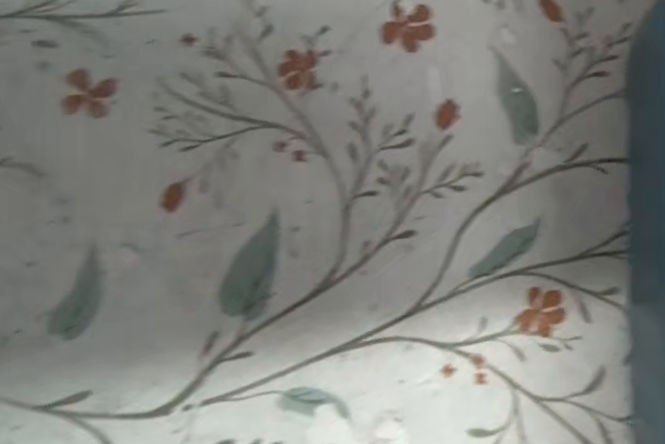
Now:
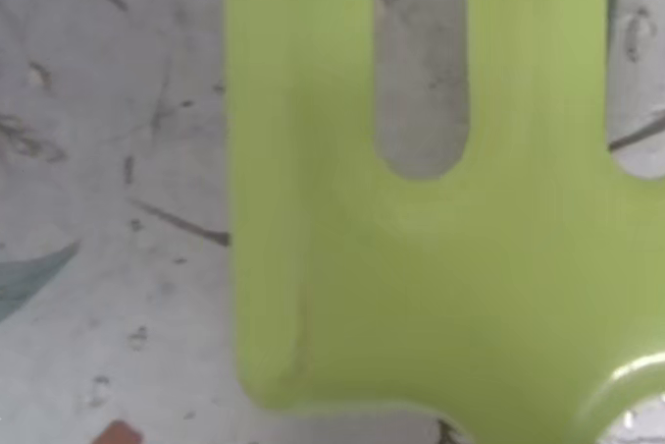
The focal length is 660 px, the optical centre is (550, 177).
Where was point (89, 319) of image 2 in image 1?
out of view
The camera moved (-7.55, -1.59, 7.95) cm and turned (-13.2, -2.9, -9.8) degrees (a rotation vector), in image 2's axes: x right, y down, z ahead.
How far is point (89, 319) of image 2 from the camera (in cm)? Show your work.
In image 1: out of view, so can't triangulate
Depth ≈ 10.2 cm
